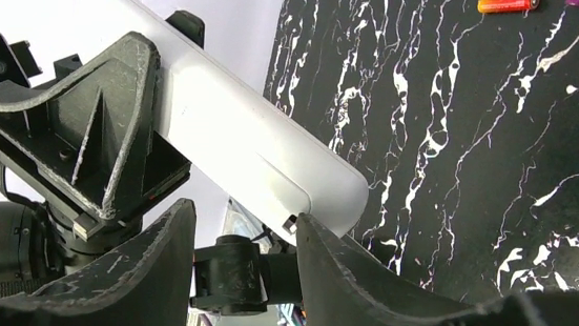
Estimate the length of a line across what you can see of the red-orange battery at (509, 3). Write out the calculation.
Actual span ≈ 4.3 cm
Edges: (477, 5), (538, 2)
Apparent span = √((538 − 477)² + (5 − 2)²) = 61 px
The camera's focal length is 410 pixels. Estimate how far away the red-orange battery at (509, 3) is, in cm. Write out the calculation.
Depth = focal length × actual span ÷ apparent span = 410 × 4.3 ÷ 61 = 28.9 cm
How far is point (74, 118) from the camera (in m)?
0.186
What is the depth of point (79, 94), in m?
0.174
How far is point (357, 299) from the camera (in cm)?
7.4
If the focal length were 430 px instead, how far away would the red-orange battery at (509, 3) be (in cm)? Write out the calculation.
Depth = focal length × actual span ÷ apparent span = 430 × 4.3 ÷ 61 = 30.3 cm
